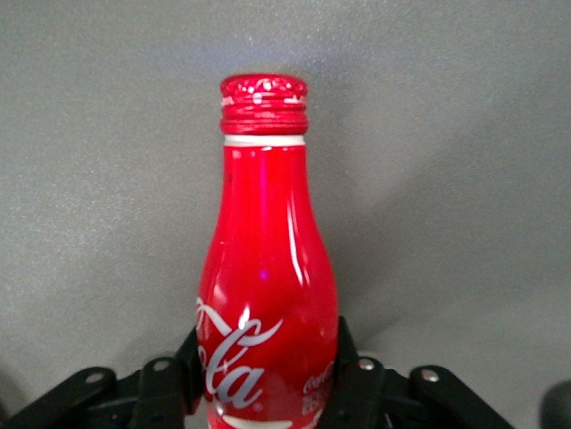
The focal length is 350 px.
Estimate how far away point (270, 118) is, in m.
0.10
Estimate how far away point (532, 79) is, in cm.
13.1
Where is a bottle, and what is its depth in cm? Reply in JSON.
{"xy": [268, 313], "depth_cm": 10.5}
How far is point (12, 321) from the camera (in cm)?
14.9
